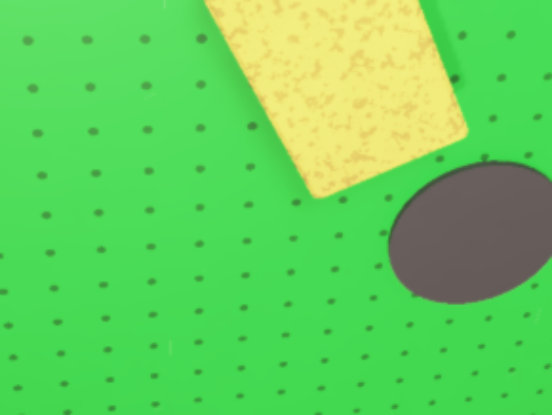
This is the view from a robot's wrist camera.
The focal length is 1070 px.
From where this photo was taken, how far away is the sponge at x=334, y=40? ~41.1 cm.
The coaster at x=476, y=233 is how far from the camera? ~52.7 cm.
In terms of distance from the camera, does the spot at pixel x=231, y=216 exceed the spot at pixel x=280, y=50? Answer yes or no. Yes.
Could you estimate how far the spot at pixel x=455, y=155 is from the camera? ~49.7 cm.
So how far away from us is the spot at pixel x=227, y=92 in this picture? ~45.8 cm.
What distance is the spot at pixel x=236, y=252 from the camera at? ~51.7 cm.
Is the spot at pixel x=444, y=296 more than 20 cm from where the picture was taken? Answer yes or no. Yes.
